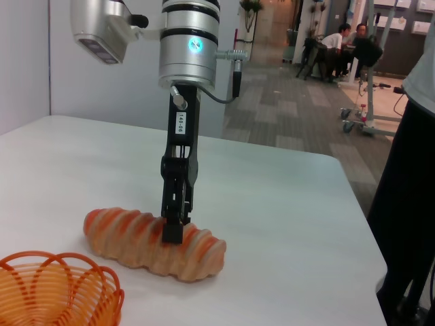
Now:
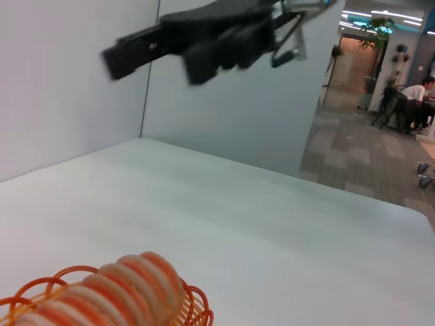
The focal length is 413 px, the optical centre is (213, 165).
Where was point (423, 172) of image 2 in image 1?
[346, 118]
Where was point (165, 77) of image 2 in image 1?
[69, 46]
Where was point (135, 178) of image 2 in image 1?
[46, 160]
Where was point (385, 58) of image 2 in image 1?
[303, 9]
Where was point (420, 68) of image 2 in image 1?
[336, 16]
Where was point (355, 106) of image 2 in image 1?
[280, 60]
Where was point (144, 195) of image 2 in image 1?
[56, 177]
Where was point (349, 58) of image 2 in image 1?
[269, 12]
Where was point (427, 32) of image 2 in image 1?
out of view
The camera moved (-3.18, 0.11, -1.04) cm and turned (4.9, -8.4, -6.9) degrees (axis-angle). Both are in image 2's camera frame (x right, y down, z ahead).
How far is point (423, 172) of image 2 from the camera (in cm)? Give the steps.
Same point in image 1: (346, 118)
Lens distortion: small
Corrected for the turn = (346, 118) rotated by (-4.9, 8.4, 6.9) degrees = (419, 173)
Disparity in x = 419 - 423 = -4 px, too small to triangulate
Depth by eye ≈ 360.9 cm
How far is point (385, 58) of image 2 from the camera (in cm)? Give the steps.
Same point in image 1: (303, 9)
Lens distortion: small
Corrected for the turn = (303, 9) rotated by (-4.9, 8.4, 6.9) degrees = (382, 58)
Disparity in x = 382 - 385 = -3 px, too small to triangulate
Depth by eye ≈ 497.1 cm
